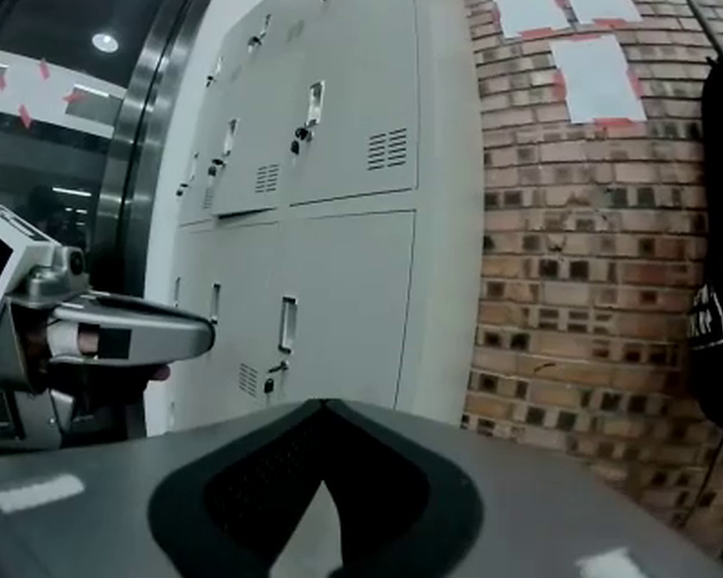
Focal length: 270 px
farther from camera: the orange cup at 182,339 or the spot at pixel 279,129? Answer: not in this picture
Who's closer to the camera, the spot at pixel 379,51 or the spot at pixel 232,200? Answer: the spot at pixel 379,51
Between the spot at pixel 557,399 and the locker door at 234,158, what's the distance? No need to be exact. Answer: roughly 41 inches
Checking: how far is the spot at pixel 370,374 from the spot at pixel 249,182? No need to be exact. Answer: roughly 20 inches
